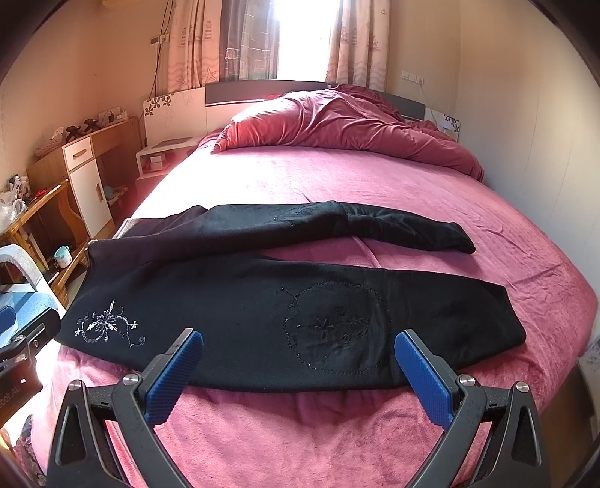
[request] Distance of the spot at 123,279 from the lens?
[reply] 30.7 cm
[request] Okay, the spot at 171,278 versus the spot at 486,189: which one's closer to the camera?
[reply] the spot at 171,278
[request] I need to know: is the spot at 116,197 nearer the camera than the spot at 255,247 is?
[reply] no
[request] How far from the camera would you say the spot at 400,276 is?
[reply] 33.4 cm
